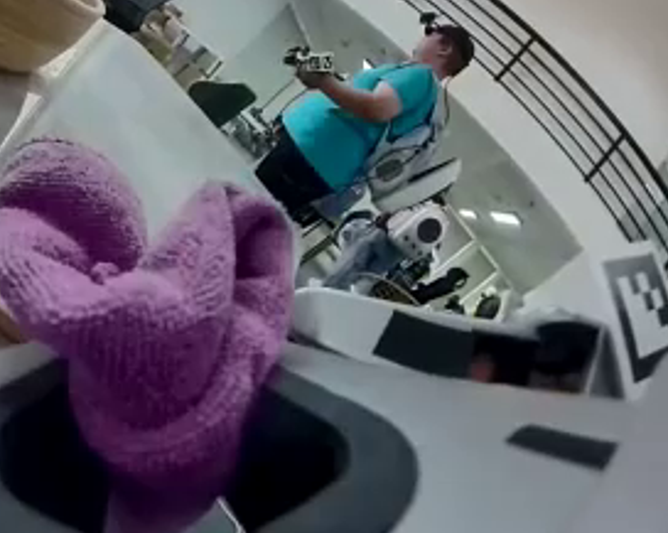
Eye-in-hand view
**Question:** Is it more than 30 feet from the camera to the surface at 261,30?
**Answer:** No

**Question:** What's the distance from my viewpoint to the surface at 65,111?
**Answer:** About 0.8 feet

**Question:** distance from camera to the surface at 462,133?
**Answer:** About 16.2 feet

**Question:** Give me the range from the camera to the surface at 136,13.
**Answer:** About 7.9 feet

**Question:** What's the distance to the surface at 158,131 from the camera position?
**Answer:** About 1.4 feet

